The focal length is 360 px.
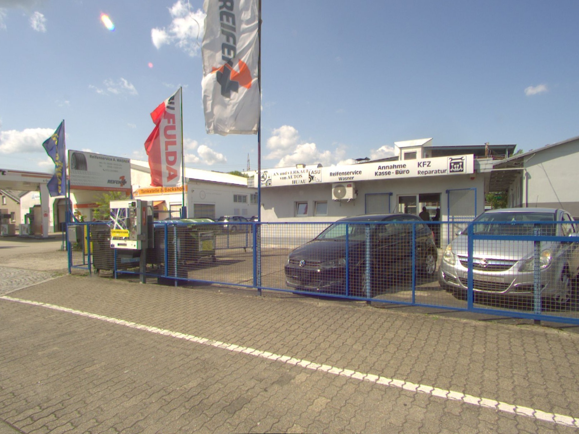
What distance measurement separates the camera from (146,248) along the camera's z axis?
7.59 meters

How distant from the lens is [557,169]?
27.8 metres

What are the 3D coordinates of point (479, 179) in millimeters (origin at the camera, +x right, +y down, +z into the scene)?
(6716, -1266, 12975)

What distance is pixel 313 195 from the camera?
16037mm

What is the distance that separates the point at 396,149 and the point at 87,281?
254 feet

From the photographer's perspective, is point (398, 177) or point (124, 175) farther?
point (398, 177)

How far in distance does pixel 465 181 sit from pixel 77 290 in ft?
41.3

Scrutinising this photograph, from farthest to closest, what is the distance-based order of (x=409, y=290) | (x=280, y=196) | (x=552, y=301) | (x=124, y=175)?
1. (x=280, y=196)
2. (x=124, y=175)
3. (x=409, y=290)
4. (x=552, y=301)

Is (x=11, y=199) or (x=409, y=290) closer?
(x=409, y=290)

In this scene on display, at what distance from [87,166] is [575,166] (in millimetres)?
32049

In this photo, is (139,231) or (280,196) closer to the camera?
(139,231)

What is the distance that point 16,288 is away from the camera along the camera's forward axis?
720 cm

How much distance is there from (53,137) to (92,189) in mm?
9675

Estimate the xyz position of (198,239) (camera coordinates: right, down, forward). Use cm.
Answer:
(-288, 68, 1105)

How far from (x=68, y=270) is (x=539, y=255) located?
10735 millimetres

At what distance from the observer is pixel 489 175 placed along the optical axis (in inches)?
521

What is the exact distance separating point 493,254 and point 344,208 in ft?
32.8

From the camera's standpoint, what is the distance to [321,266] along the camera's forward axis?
20.4ft

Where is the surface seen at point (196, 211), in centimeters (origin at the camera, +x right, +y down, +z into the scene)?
(-815, -46, 3062)

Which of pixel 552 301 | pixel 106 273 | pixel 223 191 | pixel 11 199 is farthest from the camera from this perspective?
pixel 11 199

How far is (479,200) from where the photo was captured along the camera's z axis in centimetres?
1297

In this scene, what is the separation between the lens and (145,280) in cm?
795

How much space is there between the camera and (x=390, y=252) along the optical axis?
505cm
